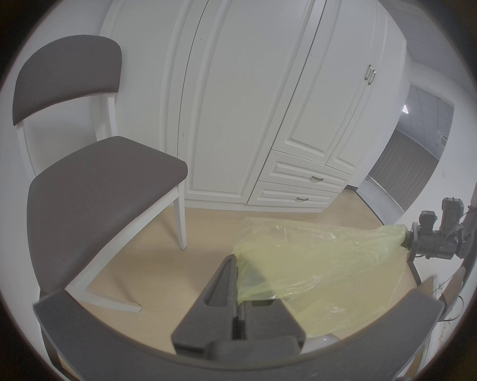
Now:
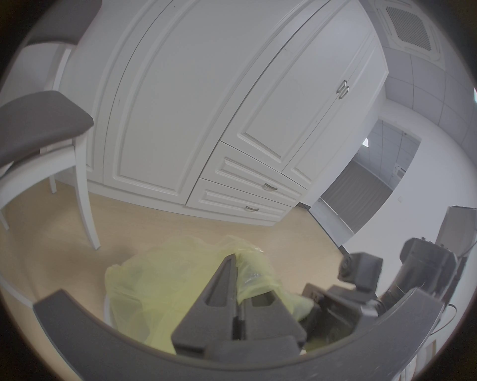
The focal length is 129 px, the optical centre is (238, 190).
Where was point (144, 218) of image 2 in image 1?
[215, 219]
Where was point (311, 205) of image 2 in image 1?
[358, 185]
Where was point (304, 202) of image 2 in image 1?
[352, 184]
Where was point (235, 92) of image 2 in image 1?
[278, 107]
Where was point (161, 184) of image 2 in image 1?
[227, 190]
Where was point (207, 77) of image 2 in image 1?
[252, 100]
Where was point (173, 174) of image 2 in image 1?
[236, 181]
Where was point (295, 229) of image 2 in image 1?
[343, 213]
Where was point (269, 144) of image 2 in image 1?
[312, 143]
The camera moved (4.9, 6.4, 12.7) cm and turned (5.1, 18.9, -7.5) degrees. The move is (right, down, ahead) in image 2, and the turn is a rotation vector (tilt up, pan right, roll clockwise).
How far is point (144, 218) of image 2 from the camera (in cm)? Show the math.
Same point in image 1: (215, 219)
Lens distortion: too large to triangulate
Estimated depth ≈ 51.1 cm
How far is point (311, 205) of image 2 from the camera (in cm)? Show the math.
Same point in image 1: (358, 185)
Lens distortion: too large to triangulate
Estimated depth ≈ 238.8 cm
